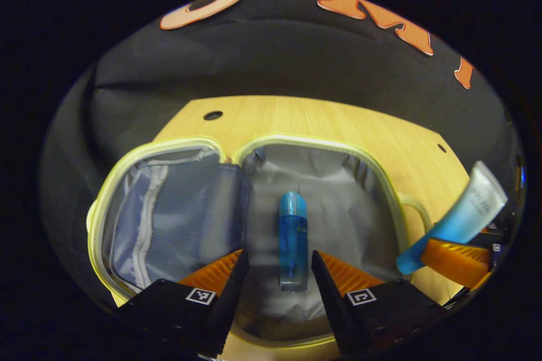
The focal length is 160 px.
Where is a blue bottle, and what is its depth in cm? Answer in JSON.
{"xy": [293, 223], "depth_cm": 17.5}
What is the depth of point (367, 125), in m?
0.363
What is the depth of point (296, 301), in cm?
13.3
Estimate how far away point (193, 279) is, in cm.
7.7
